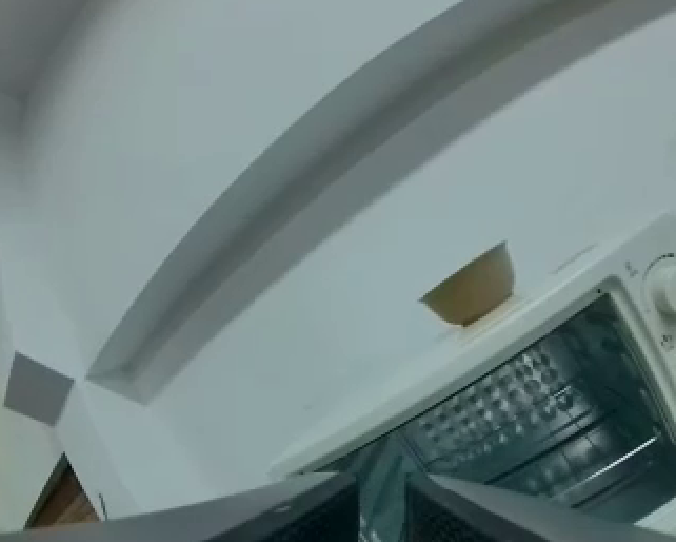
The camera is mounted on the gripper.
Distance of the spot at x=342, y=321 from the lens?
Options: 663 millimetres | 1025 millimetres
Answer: 663 millimetres
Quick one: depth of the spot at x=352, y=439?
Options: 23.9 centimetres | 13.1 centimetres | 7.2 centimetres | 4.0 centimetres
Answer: 23.9 centimetres
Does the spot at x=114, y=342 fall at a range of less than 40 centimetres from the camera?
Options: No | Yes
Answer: No
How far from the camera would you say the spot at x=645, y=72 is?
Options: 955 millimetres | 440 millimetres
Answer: 440 millimetres
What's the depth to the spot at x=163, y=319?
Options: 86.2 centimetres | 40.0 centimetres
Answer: 86.2 centimetres
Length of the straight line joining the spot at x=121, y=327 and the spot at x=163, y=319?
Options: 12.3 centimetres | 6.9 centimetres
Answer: 12.3 centimetres
